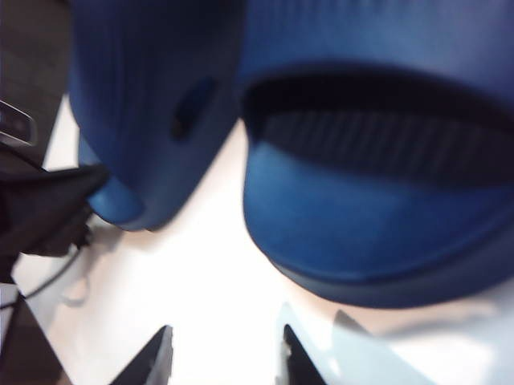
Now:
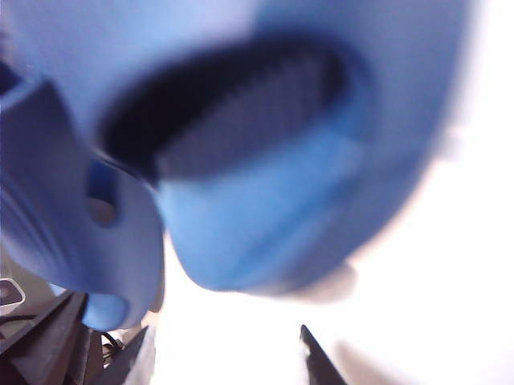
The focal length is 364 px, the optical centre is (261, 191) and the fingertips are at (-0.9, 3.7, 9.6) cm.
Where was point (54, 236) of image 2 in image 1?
[123, 112]
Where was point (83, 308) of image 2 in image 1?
[95, 189]
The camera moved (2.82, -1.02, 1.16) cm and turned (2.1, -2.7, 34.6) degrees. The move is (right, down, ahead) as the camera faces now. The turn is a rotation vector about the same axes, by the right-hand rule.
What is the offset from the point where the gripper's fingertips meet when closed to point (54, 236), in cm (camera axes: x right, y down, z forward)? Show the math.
Same point in image 1: (123, 112)
Lens distortion: small
Without the rotation = (123, 112) rotated by (-2.1, 2.7, -34.6) degrees = (126, 212)
Shift in x = 126 - 54 = 72 px
Pixels from centre = 126 - 261 = -135 px
Depth = (focal length · move right - pixels from centre · move ahead) / shift = (364 · 2.82 - (-135) · 1.16) / 72 = (1026.48 - (-156.6)) / 72 = 1183.08 / 72 = 16.4 cm
Right of the camera = (x - centre x) · depth / focal length = (54 - 261) · 16.4 / 364 = -9.3 cm
Down from the camera = (y - centre y) · depth / focal length = (236 - 191) · 16.4 / 364 = 2.0 cm
From the fingertips = (right, down, depth) - fingertips = (-9.3, 2.0, 16.4) - (-0.9, 3.7, 9.6) = (-8.4, -1.7, 6.8) cm
Is that point where the fingertips would close? no
